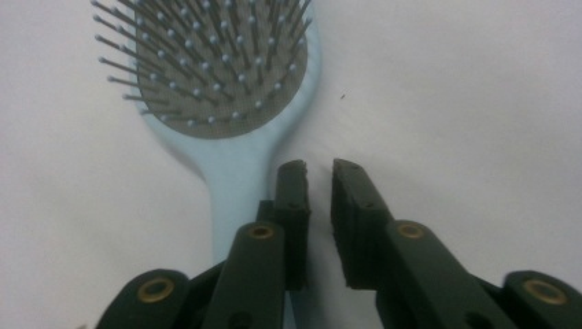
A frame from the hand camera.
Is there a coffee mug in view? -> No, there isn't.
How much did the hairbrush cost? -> I can't tell the hairbrush's price from a photo.
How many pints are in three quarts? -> There are six pints in three quarts.
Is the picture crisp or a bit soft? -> A bit soft and grainy.
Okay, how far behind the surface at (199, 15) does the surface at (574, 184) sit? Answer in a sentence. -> Relative to the surface at (199, 15), the surface at (574, 184) is further back by 2.2 cm.
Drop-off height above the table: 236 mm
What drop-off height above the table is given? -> 236 mm
